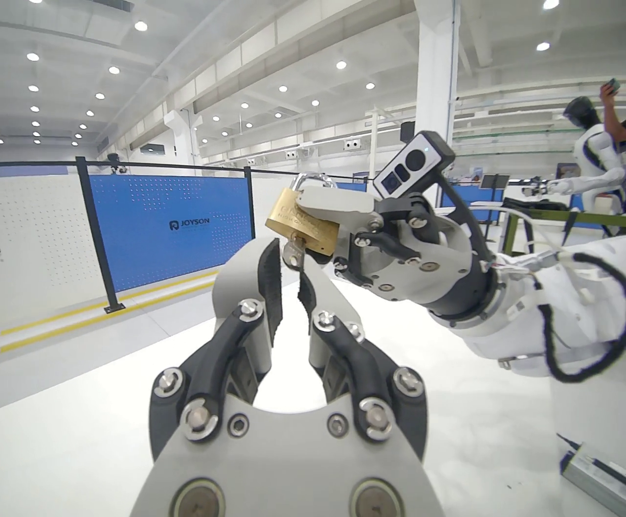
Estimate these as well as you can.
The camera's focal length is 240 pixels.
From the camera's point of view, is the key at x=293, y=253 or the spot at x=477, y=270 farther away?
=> the spot at x=477, y=270
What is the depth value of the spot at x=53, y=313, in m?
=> 1.558 m
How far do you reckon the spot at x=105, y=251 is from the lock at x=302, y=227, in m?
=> 2.166 m
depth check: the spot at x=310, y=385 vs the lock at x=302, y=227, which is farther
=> the spot at x=310, y=385
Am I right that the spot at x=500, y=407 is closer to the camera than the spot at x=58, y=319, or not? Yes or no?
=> yes
